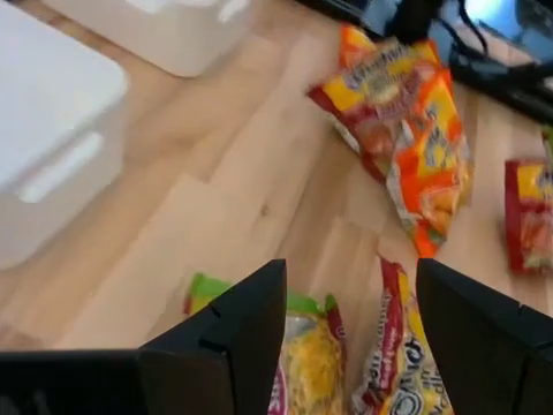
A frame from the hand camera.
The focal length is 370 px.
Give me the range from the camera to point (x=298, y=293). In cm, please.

I'd say 28.2 centimetres.

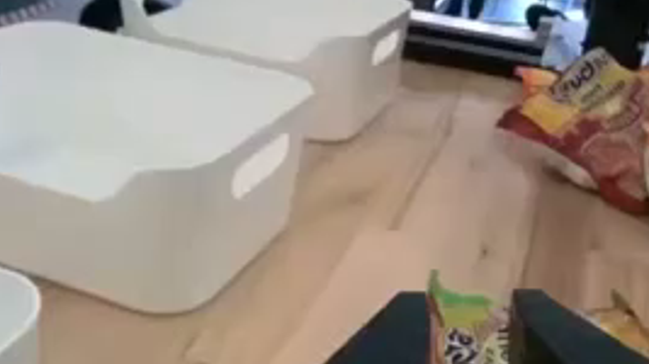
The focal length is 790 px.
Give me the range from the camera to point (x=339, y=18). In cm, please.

I'd say 63.6 centimetres.

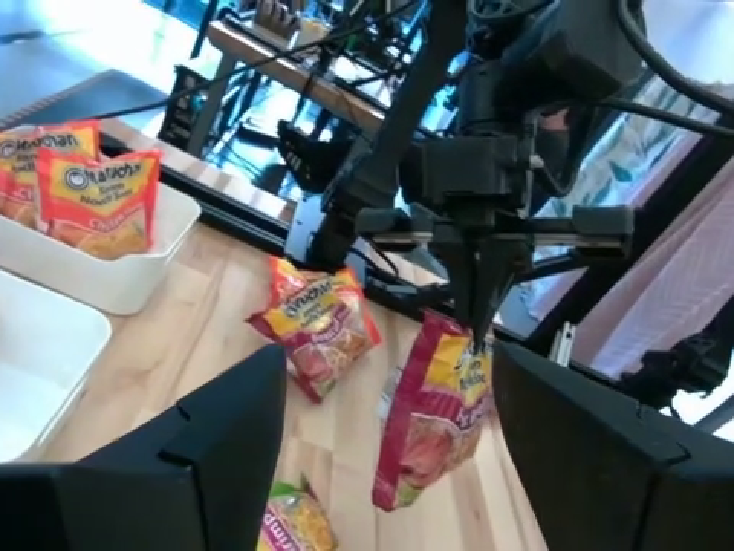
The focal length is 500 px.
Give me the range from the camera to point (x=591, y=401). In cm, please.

I'd say 7.7 centimetres.

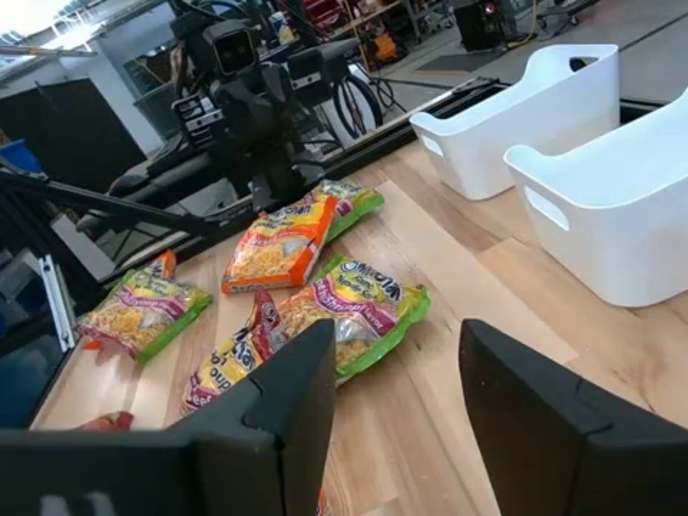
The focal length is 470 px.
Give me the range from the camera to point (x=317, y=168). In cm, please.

I'd say 74.8 centimetres.

